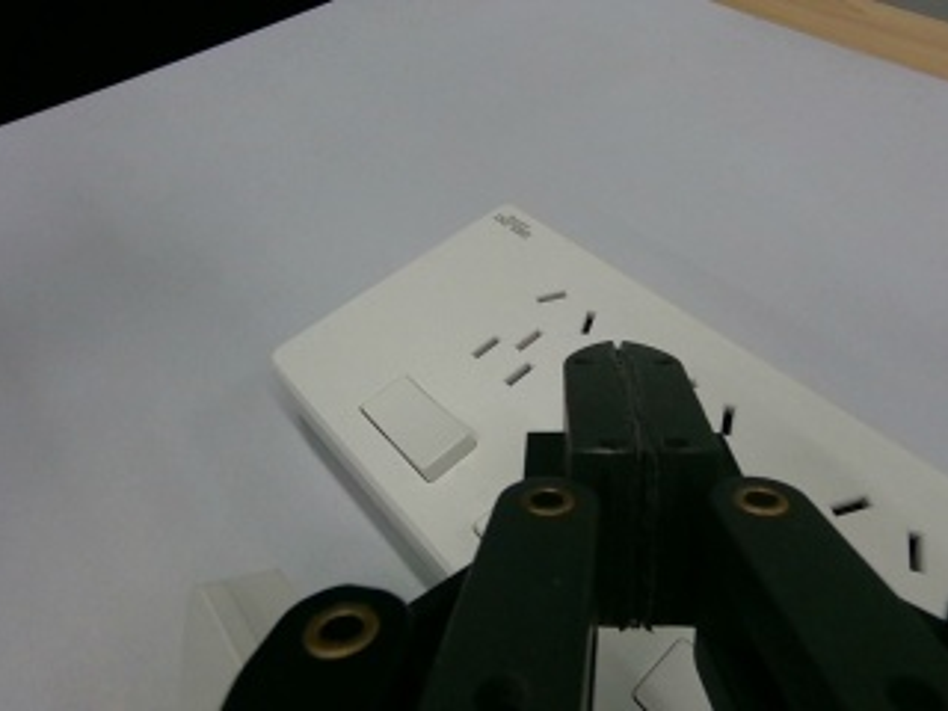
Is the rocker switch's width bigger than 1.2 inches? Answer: no
